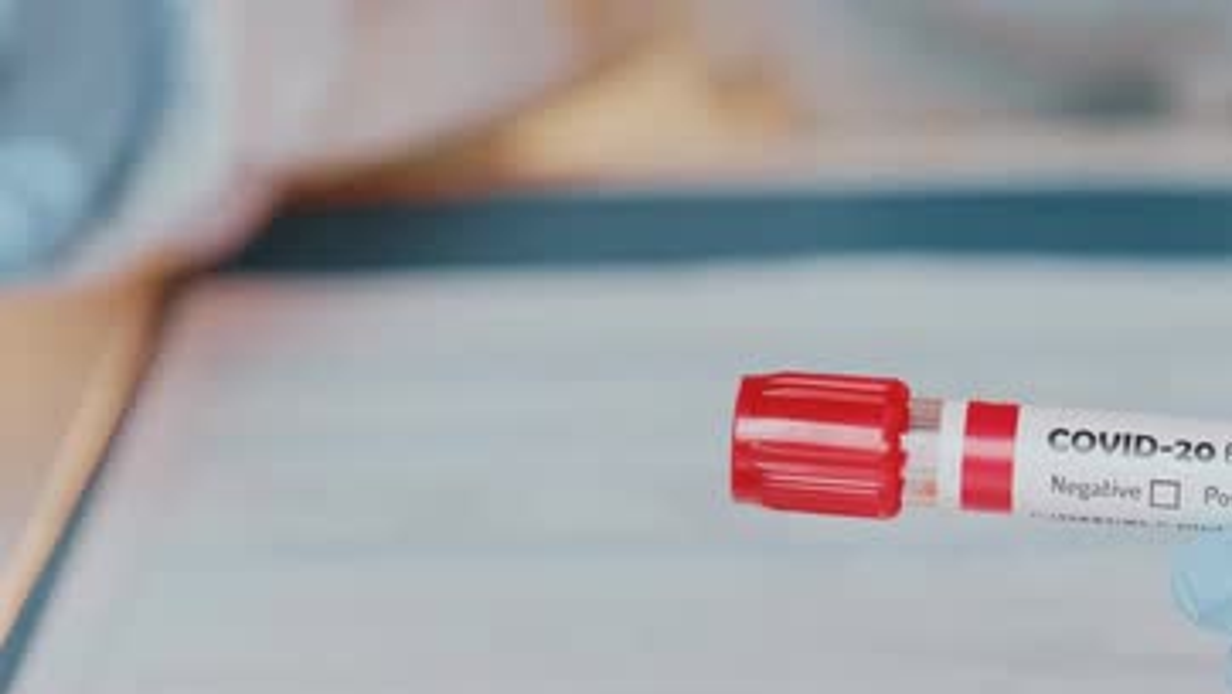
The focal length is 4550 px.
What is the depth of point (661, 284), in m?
0.64
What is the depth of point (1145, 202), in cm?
66.1
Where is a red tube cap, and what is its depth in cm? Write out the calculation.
Position in the image: (821, 443)
Edges: (733, 440), (903, 447)
Apparent size = √((903 − 733)² + (447 − 440)²) = 170 px
Actual size ≈ 1.8 cm
Depth = focal length × actual size ÷ apparent size = 4550 × 1.8 ÷ 170 = 48.2 cm
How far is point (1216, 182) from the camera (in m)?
0.67
